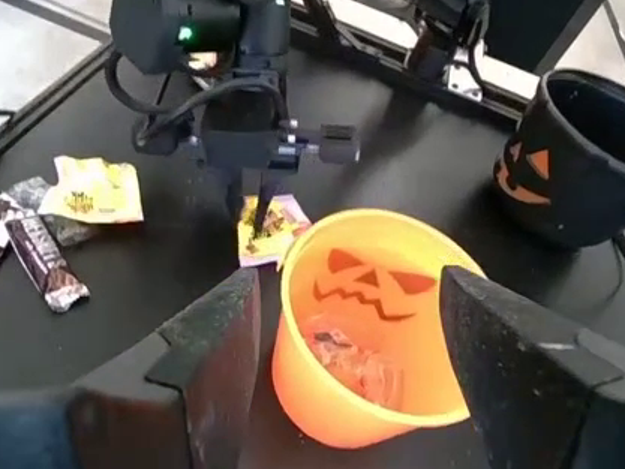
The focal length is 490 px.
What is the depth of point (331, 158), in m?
0.391
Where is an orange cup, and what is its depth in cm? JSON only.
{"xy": [364, 264], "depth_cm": 37.6}
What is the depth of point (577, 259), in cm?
54.1
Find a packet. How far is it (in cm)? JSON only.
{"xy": [95, 194], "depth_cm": 40.8}
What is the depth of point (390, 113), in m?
0.629
